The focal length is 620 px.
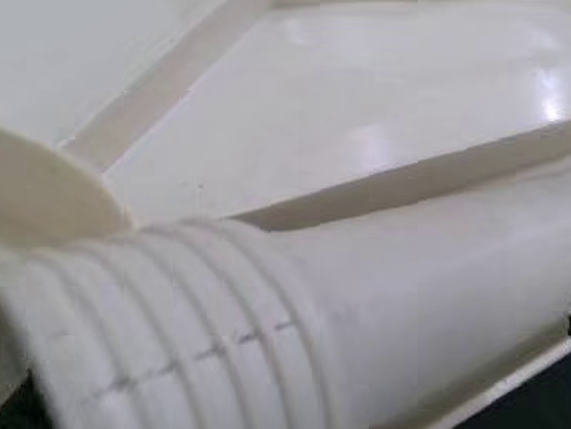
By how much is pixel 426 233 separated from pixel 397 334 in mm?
20

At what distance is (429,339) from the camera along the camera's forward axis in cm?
9.0

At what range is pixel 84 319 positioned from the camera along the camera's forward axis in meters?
0.067

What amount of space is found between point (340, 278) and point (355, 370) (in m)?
0.013

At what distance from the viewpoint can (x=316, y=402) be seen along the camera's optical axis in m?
0.074

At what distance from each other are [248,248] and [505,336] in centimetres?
5.0

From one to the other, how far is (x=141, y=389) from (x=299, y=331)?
0.019 metres

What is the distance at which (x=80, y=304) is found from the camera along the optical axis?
0.068m

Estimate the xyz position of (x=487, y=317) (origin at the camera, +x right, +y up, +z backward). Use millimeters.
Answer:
(33, -17, -99)

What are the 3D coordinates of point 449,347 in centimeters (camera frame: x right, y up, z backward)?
(2.5, -2.0, -9.3)

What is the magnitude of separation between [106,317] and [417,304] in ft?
0.144

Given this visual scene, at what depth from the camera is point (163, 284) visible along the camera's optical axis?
0.072m

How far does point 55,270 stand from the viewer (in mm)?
72

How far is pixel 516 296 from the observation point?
0.335 feet

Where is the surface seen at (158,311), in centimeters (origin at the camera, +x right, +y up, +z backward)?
(-1.4, -1.1, -6.9)

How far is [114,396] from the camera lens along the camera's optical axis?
6.3 centimetres

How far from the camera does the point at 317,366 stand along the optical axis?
0.072 metres
